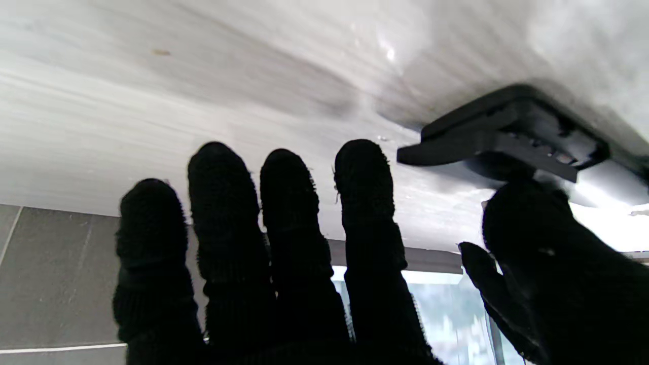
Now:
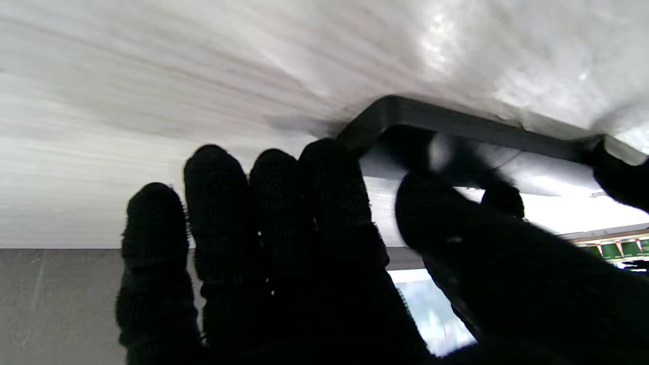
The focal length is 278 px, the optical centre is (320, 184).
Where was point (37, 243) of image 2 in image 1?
[90, 208]
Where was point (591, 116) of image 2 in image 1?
out of view
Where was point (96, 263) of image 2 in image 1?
hidden
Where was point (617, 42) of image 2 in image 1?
out of view
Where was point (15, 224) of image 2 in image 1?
[83, 187]
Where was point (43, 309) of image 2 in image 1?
[88, 270]
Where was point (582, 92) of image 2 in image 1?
out of view
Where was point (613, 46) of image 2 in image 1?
out of view
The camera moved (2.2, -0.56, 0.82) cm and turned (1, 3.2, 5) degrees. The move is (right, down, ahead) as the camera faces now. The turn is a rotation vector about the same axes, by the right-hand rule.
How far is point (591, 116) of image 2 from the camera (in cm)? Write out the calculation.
In image 1: out of view, so can't triangulate
Depth: about 9.8 cm
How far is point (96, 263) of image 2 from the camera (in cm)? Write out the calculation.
In image 1: hidden, so can't triangulate
Depth: about 32.8 cm
